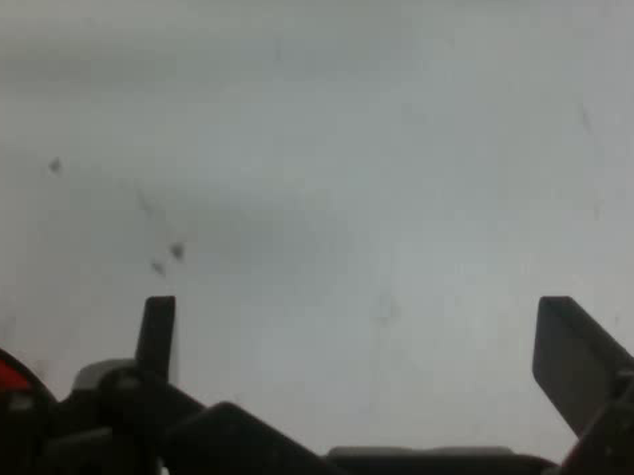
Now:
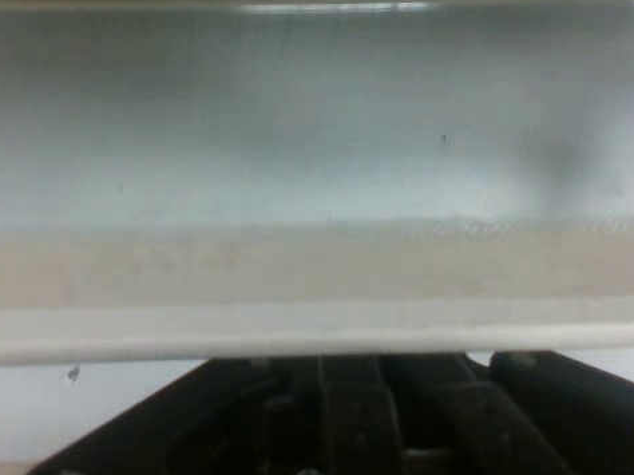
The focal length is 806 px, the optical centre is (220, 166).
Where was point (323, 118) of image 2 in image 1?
out of view
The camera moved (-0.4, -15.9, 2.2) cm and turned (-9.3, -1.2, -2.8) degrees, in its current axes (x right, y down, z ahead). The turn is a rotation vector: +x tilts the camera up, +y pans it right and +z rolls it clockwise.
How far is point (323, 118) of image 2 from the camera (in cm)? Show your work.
In image 1: out of view, so can't triangulate
Estimated depth ≈ 38.5 cm
